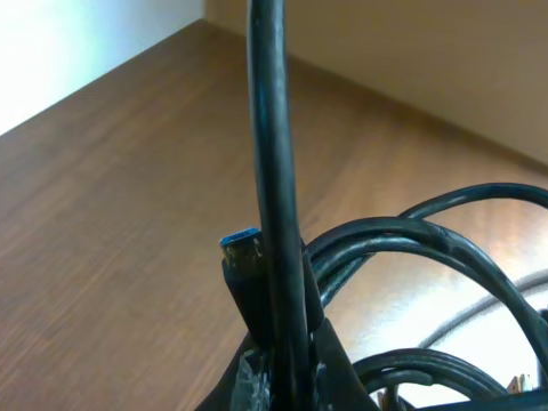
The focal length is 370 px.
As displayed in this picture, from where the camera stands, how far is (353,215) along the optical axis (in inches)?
20.45

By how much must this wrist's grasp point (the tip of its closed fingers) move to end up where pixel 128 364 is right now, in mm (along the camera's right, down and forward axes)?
(-142, 116, 262)

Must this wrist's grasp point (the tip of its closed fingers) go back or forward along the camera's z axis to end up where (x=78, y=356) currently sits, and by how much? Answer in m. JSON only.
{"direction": "forward", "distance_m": 0.261}

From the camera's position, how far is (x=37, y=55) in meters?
0.508

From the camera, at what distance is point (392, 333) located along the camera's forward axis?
414 millimetres

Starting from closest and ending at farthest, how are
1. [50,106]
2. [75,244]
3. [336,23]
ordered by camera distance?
1. [75,244]
2. [50,106]
3. [336,23]

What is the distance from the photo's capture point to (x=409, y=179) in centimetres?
58.5

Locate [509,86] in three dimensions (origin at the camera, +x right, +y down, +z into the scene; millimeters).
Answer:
(416, -211, 622)

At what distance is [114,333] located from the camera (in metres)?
0.373

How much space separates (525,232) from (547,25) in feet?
1.063

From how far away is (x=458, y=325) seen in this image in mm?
429

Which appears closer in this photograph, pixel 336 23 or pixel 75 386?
pixel 75 386

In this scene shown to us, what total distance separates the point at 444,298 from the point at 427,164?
254 mm

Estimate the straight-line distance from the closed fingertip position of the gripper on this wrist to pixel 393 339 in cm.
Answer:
35.9

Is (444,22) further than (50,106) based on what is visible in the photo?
Yes

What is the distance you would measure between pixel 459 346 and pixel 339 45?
57.2cm

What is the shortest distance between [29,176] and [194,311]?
0.275 meters

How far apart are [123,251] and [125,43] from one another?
39.5 cm

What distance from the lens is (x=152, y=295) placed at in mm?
403

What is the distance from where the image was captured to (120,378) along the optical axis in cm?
34.8

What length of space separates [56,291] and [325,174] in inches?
14.66

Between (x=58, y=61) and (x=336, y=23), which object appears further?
(x=336, y=23)

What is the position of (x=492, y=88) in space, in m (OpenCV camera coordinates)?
(0.394, -0.211, 0.637)

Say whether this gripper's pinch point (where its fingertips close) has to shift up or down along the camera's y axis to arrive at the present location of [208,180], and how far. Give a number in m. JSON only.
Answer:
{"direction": "up", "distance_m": 0.068}

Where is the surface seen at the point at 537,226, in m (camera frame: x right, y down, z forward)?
(0.425, 0.034, 0.566)

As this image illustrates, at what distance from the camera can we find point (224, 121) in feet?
1.977

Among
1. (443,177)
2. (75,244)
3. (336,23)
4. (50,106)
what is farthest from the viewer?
(336,23)
